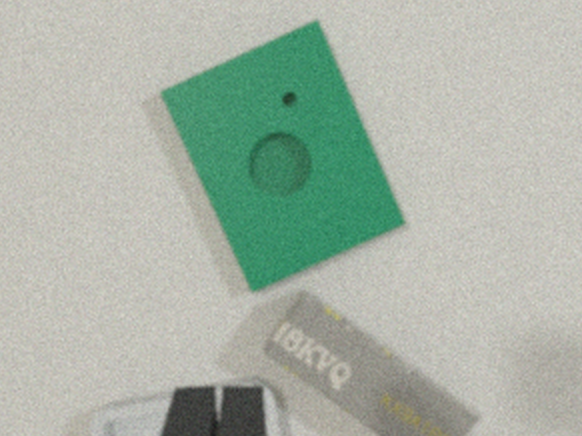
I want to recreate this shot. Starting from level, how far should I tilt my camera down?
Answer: around 88°
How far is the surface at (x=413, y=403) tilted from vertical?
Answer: around 90°
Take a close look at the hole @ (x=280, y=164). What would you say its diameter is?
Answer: around 2.4 centimetres
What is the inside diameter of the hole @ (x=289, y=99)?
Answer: around 0.6 centimetres
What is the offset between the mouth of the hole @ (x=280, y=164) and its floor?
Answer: around 0.6 centimetres
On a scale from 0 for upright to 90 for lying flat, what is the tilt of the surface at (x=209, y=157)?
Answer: around 90°
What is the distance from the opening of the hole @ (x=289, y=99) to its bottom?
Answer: around 0.7 centimetres
